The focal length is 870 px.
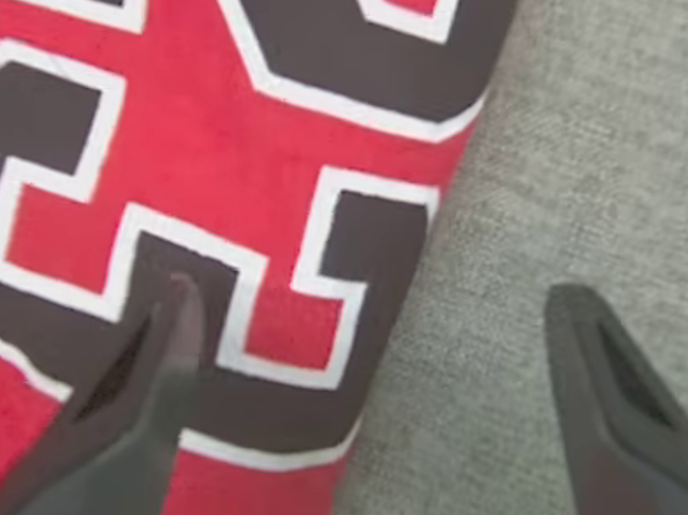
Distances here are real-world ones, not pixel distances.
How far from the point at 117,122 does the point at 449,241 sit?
0.170ft

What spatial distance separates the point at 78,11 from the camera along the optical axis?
0.110 meters

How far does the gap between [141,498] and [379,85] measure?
54 mm

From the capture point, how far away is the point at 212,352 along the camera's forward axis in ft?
0.370

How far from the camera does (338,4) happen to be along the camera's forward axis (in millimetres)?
102

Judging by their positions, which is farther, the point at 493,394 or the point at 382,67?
the point at 493,394

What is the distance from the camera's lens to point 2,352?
0.119 m

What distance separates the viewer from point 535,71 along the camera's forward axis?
0.124 meters

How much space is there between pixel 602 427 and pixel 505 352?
4.6 cm

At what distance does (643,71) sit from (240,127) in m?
0.058

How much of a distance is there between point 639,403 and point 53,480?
0.057 metres

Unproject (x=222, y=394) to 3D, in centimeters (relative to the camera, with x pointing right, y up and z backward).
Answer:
(-1.6, -1.8, -11.5)

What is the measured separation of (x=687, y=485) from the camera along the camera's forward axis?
7.7cm

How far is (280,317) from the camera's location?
111 millimetres

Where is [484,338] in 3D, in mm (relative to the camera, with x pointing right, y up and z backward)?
(21, -12, -131)

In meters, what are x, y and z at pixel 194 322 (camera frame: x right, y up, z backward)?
(-0.018, -0.008, -0.102)

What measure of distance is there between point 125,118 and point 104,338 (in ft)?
0.096

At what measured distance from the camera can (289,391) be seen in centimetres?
11.5

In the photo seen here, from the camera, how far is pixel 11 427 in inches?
5.03
